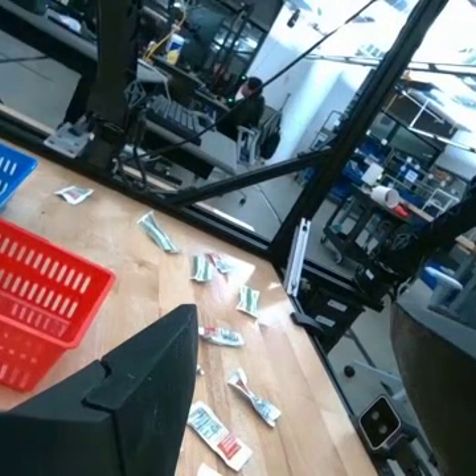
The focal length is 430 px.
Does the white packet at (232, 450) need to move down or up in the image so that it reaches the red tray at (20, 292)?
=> up
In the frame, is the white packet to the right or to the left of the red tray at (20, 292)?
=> right
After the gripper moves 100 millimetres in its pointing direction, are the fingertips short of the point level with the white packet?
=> yep
